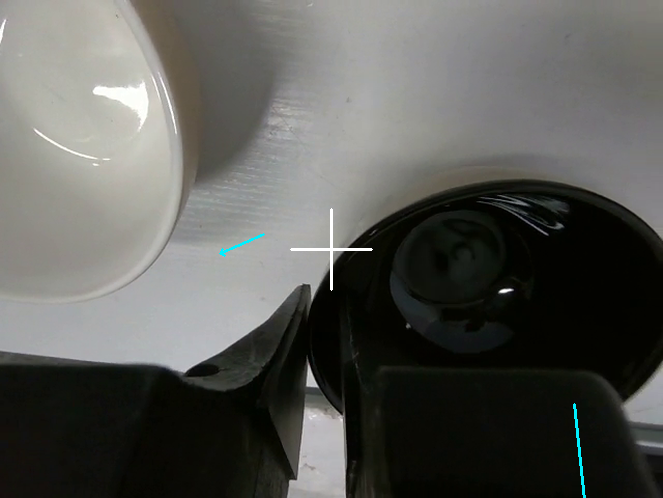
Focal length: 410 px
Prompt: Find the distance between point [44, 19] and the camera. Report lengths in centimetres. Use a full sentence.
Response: The range from the camera to point [44, 19] is 14 cm.

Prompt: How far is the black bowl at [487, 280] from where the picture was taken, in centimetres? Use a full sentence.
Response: The distance between the lens and the black bowl at [487, 280] is 17 cm.

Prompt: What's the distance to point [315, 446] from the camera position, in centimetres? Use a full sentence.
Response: The z-distance from the camera to point [315, 446] is 25 cm.

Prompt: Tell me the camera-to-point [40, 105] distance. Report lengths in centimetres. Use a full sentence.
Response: Seen from the camera, point [40, 105] lies at a depth of 15 cm.

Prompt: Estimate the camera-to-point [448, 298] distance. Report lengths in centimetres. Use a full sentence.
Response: Point [448, 298] sits 17 cm from the camera.

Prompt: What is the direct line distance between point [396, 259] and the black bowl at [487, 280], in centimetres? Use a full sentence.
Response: From point [396, 259] to the black bowl at [487, 280] it is 4 cm.

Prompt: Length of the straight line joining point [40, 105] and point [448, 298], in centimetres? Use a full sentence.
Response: The vector from point [40, 105] to point [448, 298] has a length of 18 cm.

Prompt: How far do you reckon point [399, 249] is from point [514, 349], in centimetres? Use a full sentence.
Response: Taking depth into account, point [399, 249] and point [514, 349] are 6 cm apart.

